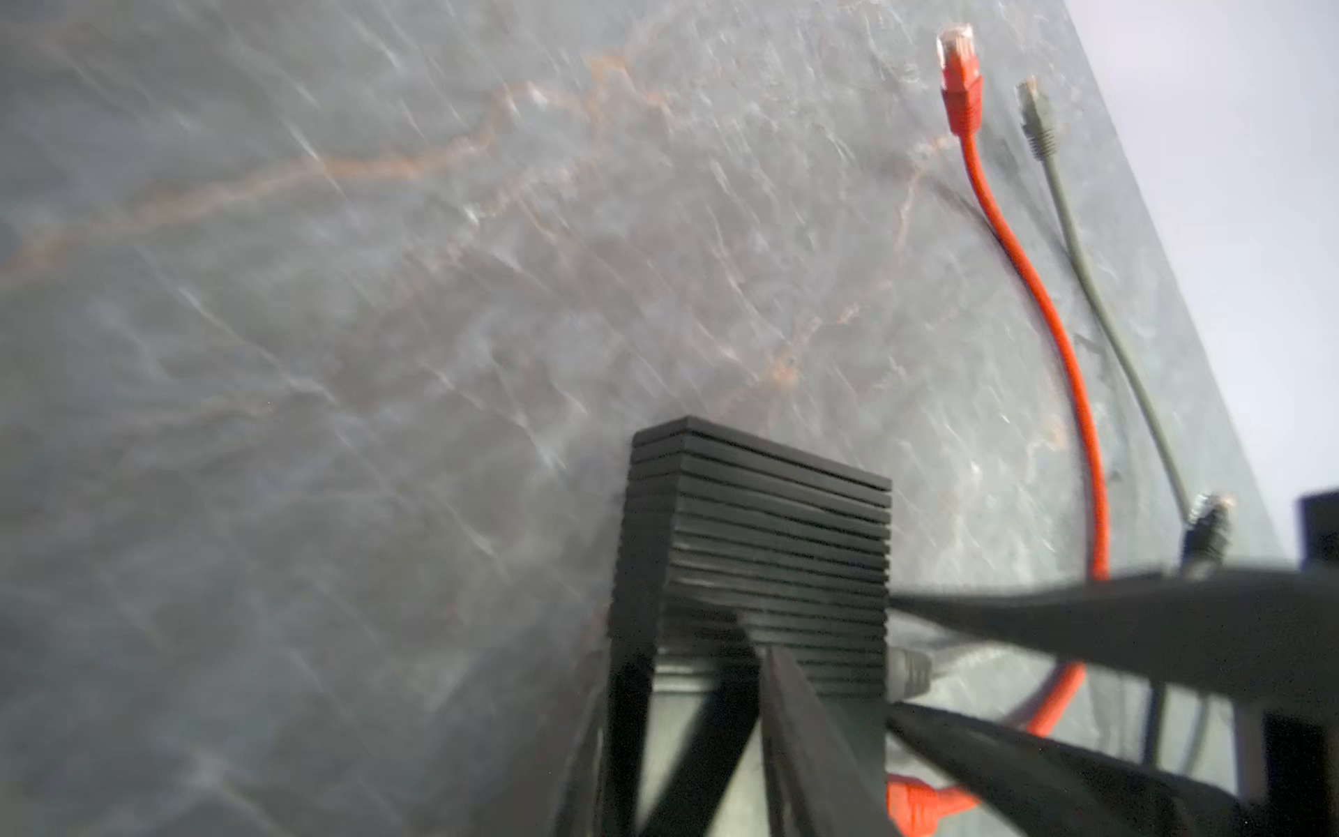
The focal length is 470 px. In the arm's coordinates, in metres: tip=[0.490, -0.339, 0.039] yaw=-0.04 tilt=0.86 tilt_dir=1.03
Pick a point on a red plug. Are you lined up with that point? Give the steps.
Red plug: at (959, 65)
Spot straight below the gripper: (673, 684)
Gap right in the picture ≈ 0.131 m
Gap up in the picture ≈ 0.206 m
Picture right, in the arm's axes = (cos(yaw), sin(yaw)) = (cos(-0.04), sin(-0.04)) = (0.999, -0.040)
Picture up, in the arm's axes = (-sin(yaw), cos(yaw)) = (0.040, 0.999)
Move = gap right · picture right + gap up · picture up = 0.131 · (0.999, -0.040) + 0.206 · (0.040, 0.999) = (0.139, 0.201) m
Goal = tip + move = (0.490, -0.339) + (0.139, 0.201) = (0.629, -0.138) m
Length of the move = √(0.139² + 0.201²) = 0.244 m
Lined up (within 0.02 m)? 0.244 ≥ 0.02, so no
